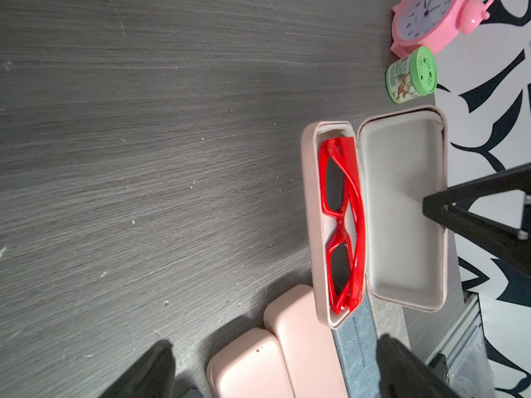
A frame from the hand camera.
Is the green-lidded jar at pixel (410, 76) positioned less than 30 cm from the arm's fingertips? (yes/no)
no
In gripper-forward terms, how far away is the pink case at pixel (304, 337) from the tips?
4.6 in from the fingertips.
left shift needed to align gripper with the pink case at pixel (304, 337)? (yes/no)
no
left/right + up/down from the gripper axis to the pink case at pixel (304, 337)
You'd move 1.4 in right and 5.5 in down.
